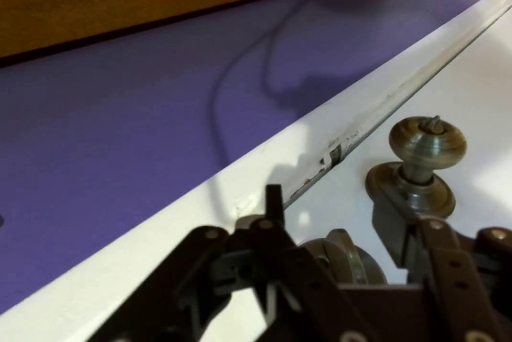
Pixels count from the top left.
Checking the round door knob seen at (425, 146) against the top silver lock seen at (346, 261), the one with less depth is the top silver lock.
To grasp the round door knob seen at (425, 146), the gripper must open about 4 centimeters.
